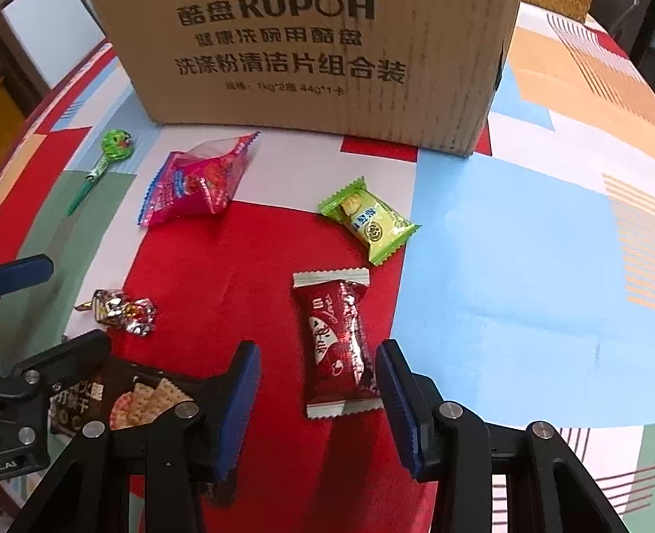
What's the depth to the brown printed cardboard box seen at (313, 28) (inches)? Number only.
4.8
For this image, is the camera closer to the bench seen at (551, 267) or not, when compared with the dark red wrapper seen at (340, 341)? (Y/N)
N.
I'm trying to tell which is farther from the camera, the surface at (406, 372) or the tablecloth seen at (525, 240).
tablecloth seen at (525, 240)
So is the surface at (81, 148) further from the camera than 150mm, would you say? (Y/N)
Y.
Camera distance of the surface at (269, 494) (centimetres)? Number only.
11.5
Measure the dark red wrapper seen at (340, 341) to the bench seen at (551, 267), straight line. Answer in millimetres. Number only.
123
